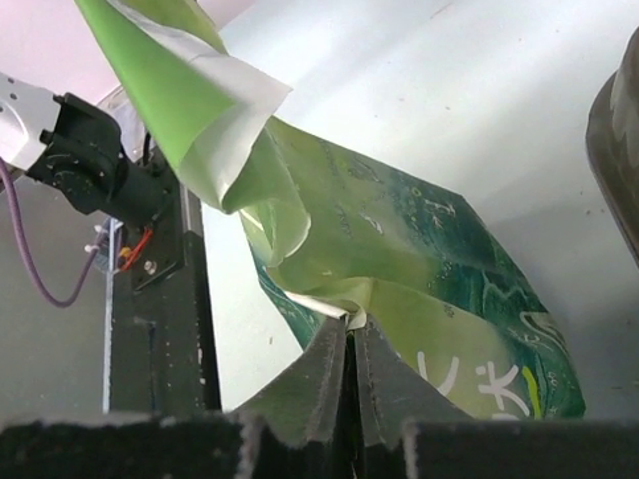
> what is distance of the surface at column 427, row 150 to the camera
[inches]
17.0 inches
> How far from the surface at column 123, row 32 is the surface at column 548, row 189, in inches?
11.7 inches
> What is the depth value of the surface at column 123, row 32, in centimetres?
14.7 centimetres
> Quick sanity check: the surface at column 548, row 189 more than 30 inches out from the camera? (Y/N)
N
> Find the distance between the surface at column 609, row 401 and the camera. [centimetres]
27.4 centimetres
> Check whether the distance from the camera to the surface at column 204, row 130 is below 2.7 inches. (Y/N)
N
